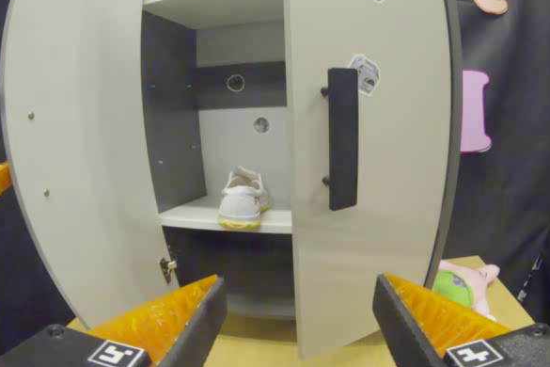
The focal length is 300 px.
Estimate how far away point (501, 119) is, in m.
0.86
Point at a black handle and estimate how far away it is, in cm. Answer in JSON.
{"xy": [342, 76], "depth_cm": 27.8}
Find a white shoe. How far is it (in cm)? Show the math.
Pixel: (246, 197)
Edge pixels: (222, 193), (266, 209)
Size in pixels = √((266 - 222)² + (209 - 193)²) = 47 px
Actual size ≈ 7.7 cm
Distance = focal length · actual size / size in pixels = 300 · 7.7 / 47 = 49.1 cm
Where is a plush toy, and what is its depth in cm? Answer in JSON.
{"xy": [460, 283], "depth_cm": 61.2}
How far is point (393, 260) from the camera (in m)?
0.40
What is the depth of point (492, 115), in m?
0.87
